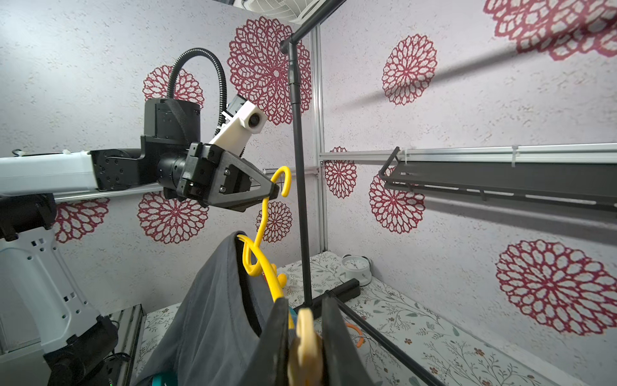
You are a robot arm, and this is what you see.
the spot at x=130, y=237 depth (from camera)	68.4cm.
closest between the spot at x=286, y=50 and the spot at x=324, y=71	The spot at x=286, y=50.
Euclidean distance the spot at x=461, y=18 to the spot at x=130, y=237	106.2cm.
